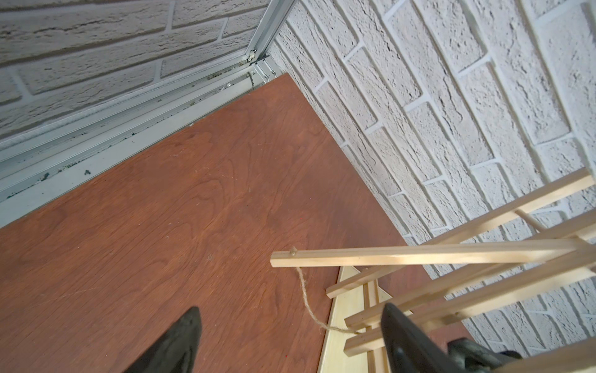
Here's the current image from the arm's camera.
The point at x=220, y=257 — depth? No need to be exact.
Looks like 29 centimeters.
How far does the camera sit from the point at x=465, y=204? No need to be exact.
It's roughly 47 centimeters from the lens.
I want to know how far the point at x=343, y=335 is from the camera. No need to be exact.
37 centimeters or so.
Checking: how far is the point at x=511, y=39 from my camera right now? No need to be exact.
That's 30 centimeters.
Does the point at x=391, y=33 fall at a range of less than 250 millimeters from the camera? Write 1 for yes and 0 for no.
0
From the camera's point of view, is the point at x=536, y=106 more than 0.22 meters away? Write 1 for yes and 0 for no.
1
